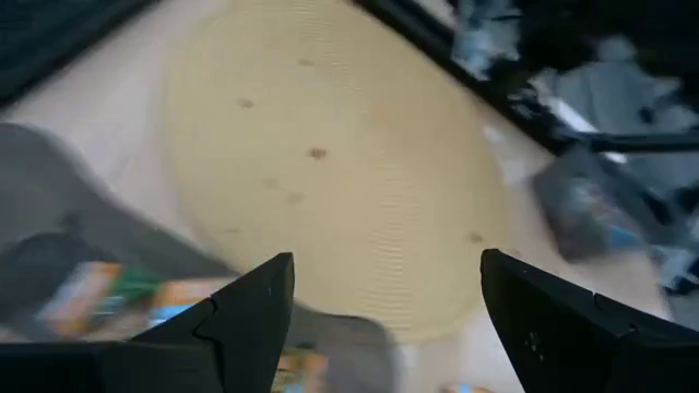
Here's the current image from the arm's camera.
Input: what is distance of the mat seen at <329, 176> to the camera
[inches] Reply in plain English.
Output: The mat seen at <329, 176> sits 11.3 inches from the camera.
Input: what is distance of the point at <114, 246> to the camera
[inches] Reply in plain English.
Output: The point at <114, 246> sits 6.8 inches from the camera.
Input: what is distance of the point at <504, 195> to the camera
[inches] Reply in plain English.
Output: The point at <504, 195> sits 15.9 inches from the camera.
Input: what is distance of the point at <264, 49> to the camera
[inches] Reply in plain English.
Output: The point at <264, 49> sits 12.1 inches from the camera.
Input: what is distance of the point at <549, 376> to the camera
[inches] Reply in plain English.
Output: The point at <549, 376> sits 3.0 inches from the camera.
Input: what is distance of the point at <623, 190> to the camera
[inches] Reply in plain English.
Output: The point at <623, 190> sits 19.7 inches from the camera.
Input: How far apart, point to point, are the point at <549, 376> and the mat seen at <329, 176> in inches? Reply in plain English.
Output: A straight line from the point at <549, 376> to the mat seen at <329, 176> would be 9.0 inches long.
